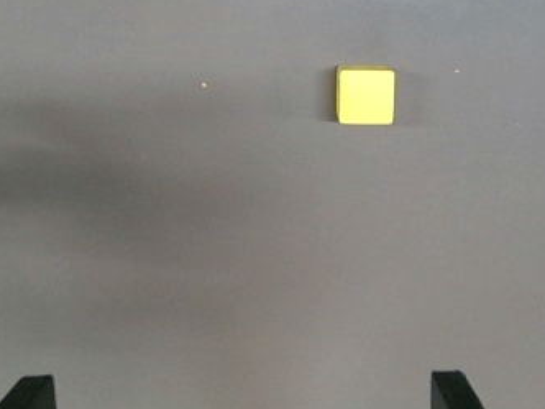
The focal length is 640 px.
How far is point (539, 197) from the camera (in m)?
0.642
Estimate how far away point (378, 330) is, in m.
0.682
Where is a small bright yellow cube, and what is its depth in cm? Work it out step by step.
Position in the image: (365, 86)
Edges: (366, 66), (366, 124)
Size in the image = 124 - 66 = 58 px
Actual size: about 5.2 cm
Depth = focal length * actual size / size in the image = 640 * 5.2 / 58 = 57.4 cm
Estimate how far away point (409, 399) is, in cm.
70.0
